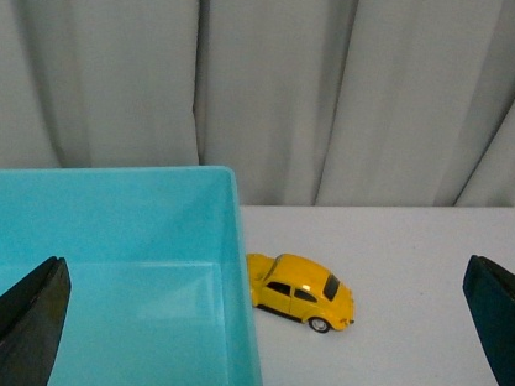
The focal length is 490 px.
[INFO] the toy near (301, 291) forward offset from the jaw tips along the tool axis: 20 cm
[INFO] the toy near (301, 291) lateral position vs fingertips: 6 cm right
